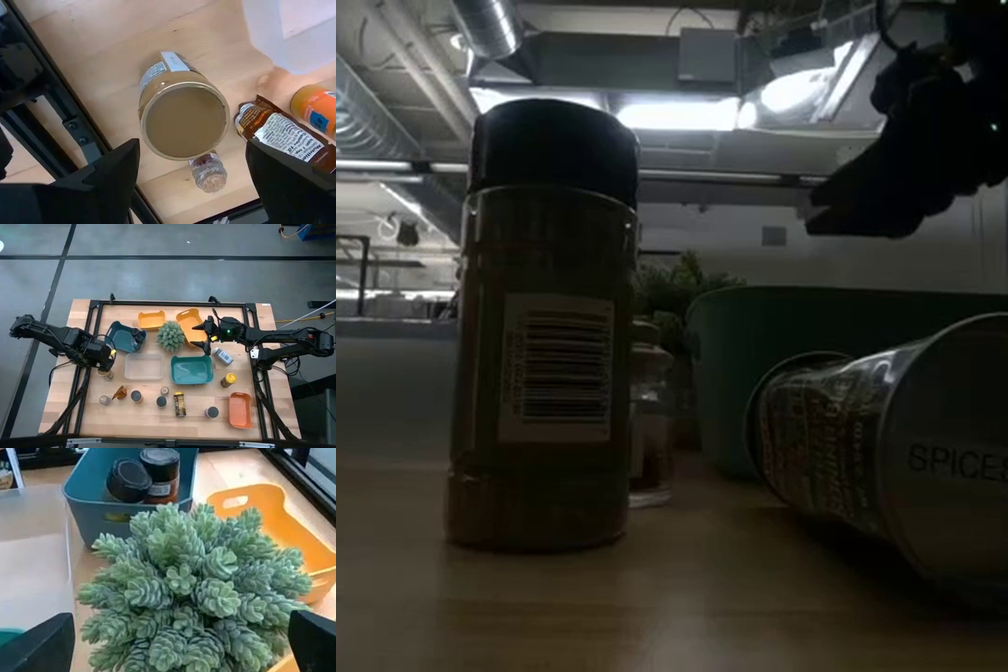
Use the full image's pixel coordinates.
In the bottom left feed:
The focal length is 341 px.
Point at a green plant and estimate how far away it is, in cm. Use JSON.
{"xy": [194, 605], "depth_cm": 19.7}
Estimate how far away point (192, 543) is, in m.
0.19
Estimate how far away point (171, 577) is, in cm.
19.3
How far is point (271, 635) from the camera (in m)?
0.21
